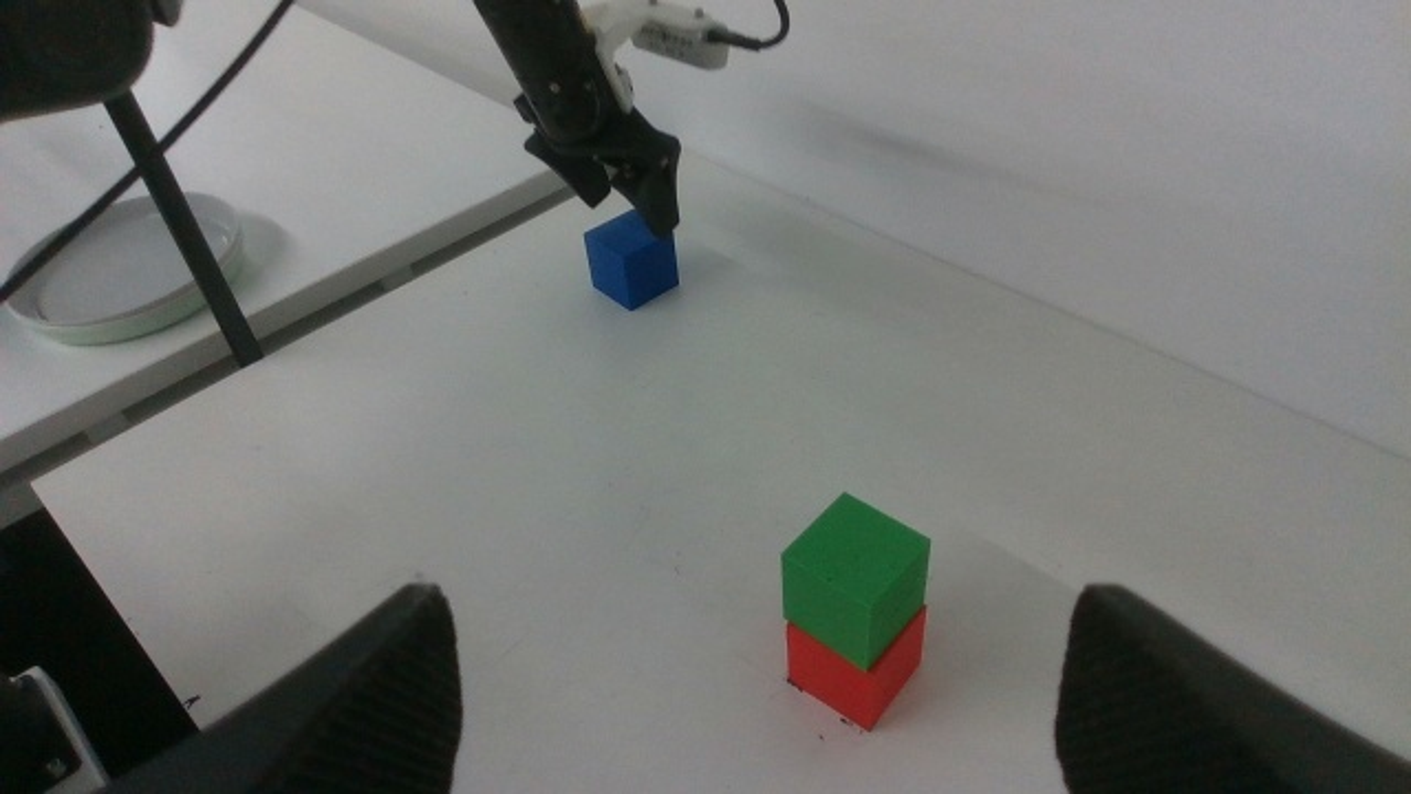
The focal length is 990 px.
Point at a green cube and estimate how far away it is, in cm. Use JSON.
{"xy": [860, 554], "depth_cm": 45.8}
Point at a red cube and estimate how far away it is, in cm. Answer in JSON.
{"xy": [860, 691], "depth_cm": 48.5}
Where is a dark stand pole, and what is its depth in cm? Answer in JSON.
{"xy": [192, 243], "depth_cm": 66.5}
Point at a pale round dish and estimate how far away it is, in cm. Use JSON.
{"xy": [115, 290], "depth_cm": 80.7}
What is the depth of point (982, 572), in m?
0.581
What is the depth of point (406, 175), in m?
0.957
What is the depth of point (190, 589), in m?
0.592
